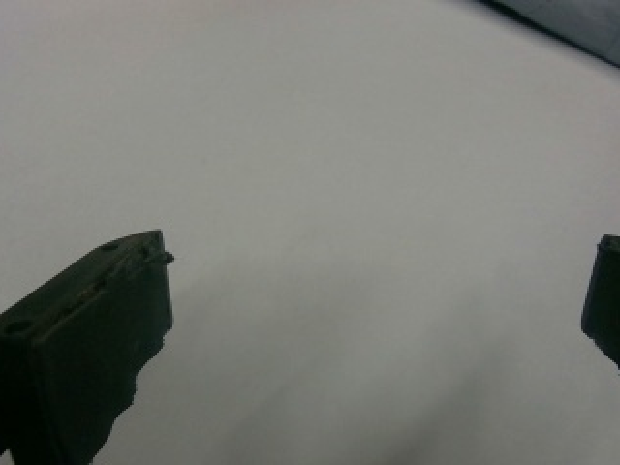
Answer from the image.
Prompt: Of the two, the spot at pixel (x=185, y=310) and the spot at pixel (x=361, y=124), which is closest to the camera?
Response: spot at pixel (x=185, y=310)

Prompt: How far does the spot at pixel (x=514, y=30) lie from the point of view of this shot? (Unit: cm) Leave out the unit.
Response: 28

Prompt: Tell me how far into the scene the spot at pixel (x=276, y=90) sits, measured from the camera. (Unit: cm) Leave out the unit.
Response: 23

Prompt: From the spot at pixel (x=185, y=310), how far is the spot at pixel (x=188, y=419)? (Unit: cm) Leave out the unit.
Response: 4

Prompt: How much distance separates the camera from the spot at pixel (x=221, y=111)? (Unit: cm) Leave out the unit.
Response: 21

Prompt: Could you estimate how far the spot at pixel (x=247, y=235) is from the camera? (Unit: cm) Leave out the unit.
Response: 17

